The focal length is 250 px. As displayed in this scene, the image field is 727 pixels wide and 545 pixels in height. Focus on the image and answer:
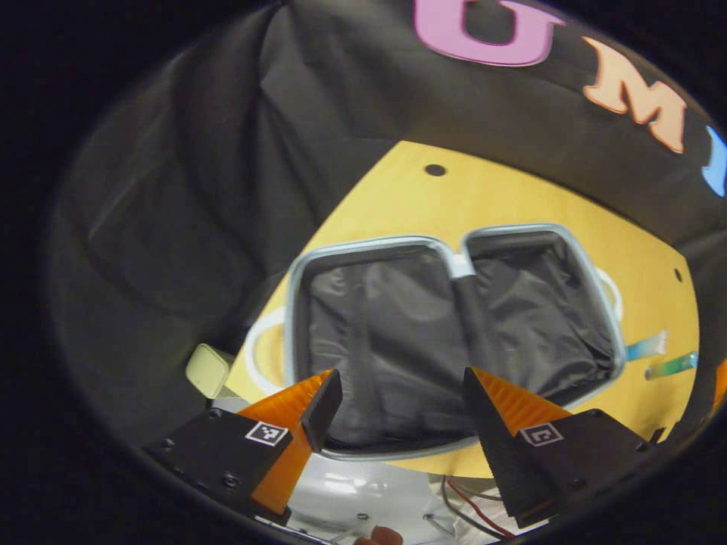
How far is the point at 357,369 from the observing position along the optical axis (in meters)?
0.25

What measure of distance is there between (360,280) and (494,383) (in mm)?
242

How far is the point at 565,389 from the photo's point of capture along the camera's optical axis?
204 mm

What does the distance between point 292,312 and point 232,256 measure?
2.050 feet

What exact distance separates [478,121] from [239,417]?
2.203ft

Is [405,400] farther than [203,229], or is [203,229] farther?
[203,229]

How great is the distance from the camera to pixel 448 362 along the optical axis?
0.24 meters

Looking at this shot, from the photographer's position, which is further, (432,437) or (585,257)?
(585,257)

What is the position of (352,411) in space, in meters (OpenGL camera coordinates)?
(-0.019, -0.174, -0.229)

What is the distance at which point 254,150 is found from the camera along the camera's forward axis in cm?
61.0

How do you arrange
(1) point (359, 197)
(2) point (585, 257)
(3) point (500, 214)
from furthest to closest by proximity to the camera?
1. (1) point (359, 197)
2. (3) point (500, 214)
3. (2) point (585, 257)

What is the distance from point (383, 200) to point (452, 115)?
12.49 inches

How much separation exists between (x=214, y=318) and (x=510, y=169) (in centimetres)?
113.6

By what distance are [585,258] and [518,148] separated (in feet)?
1.23

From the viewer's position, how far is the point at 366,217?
0.45m

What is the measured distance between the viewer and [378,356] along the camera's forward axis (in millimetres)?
259

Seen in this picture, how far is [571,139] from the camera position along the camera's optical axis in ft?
1.03

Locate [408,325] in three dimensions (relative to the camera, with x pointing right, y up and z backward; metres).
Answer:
(0.052, -0.071, -0.276)

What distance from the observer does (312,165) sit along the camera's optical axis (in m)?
0.80

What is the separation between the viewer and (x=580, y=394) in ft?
0.59

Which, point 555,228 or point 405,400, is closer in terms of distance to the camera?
point 405,400

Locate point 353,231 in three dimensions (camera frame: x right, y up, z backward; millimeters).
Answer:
(-20, 85, -436)

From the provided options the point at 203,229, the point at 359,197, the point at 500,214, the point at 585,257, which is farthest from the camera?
the point at 203,229
